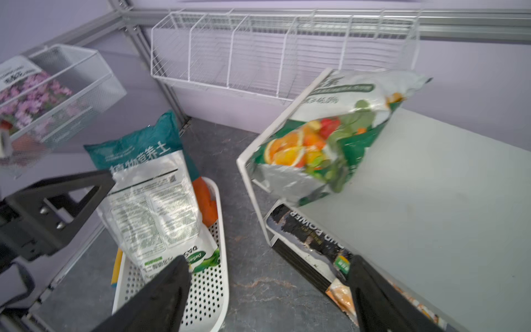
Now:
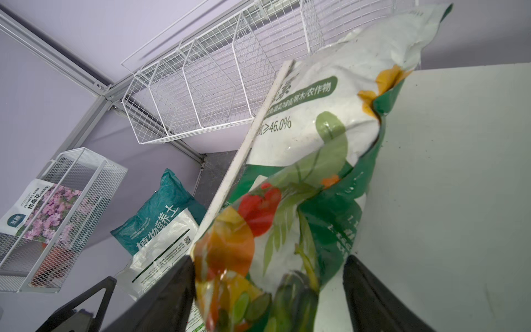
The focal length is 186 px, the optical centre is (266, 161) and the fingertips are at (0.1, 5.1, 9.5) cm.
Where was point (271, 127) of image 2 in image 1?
[318, 100]
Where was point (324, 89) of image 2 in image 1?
[365, 88]
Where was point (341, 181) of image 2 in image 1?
[365, 133]
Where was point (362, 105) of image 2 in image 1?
[384, 102]
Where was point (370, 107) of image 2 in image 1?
[388, 104]
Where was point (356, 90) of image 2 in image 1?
[383, 94]
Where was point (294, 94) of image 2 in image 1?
[342, 86]
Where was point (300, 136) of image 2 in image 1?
[344, 109]
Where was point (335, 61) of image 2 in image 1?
[374, 78]
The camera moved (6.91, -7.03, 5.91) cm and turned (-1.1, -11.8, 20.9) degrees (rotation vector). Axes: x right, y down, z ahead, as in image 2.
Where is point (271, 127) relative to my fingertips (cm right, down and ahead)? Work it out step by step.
In image 1: (318, 100)
Lens distortion: small
With the camera's turn undone = (318, 100) rotated by (1.1, 11.8, -20.9) degrees = (333, 69)
Shift in x = 333 - 271 = 62 px
Pixels from centre = 333 - 266 = 67 px
Depth = (focal length * move right - pixels from centre * move ahead) / shift = (186 * 6.91 - 67 * 5.91) / 62 = (1285.26 - 395.97) / 62 = 889.29 / 62 = 14.3 cm
Right of the camera ≈ 0.4 cm
Down from the camera ≈ -2.4 cm
Offset = (right, down, depth) - fingertips = (0.4, -2.4, 14.3) - (0.1, 5.1, 9.5) = (0.3, -7.5, 4.8) cm
Between the fingers? no
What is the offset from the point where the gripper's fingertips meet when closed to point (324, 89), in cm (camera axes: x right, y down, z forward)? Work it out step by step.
In image 1: (365, 88)
Lens distortion: small, but non-square pixels can throw off triangulation
Estimated depth ≈ 10.6 cm
Right of the camera ≈ 3.3 cm
Down from the camera ≈ -3.8 cm
Offset = (right, down, depth) - fingertips = (3.3, -3.8, 10.6) - (0.1, 5.1, 9.5) = (3.2, -8.9, 1.1) cm
Between the fingers? no
